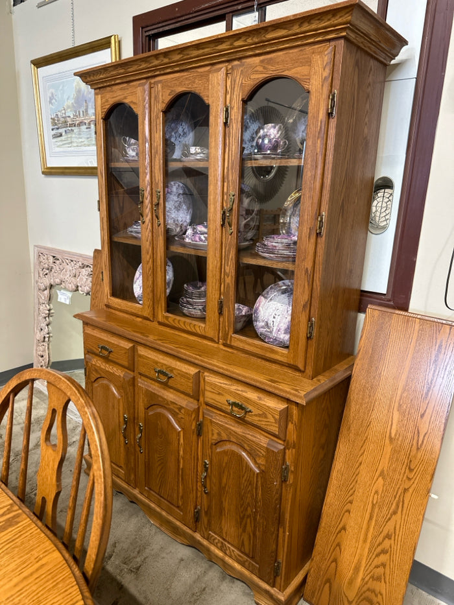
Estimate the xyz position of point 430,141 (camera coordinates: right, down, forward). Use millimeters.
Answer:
(613, -487, 1282)

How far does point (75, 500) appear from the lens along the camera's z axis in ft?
2.99

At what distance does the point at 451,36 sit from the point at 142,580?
206 cm

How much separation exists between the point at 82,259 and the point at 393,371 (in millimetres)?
1879

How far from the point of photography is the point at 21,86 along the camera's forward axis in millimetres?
2680

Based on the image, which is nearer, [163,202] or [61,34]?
[163,202]

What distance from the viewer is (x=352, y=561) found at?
1.41m

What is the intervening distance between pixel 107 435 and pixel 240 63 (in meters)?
1.58

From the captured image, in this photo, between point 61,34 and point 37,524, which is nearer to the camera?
point 37,524

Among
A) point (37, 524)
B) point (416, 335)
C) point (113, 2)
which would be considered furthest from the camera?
point (113, 2)

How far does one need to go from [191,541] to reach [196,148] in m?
1.49

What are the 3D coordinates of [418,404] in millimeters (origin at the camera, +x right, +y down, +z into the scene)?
(591, 316, 1312)

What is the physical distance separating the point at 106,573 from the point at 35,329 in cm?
177

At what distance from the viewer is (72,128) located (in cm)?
239

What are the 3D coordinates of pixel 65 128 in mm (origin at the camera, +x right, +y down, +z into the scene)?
(-924, -996, 2436)

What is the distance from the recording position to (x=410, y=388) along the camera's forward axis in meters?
1.33

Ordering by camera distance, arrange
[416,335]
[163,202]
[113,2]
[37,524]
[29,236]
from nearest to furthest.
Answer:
[37,524] < [416,335] < [163,202] < [113,2] < [29,236]

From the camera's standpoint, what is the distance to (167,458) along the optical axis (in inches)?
65.8

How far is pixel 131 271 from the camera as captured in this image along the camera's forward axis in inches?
72.7

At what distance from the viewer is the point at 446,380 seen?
1.27 m

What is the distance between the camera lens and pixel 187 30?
5.95ft

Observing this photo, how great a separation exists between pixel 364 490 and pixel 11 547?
106cm

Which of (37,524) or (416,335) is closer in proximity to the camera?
(37,524)
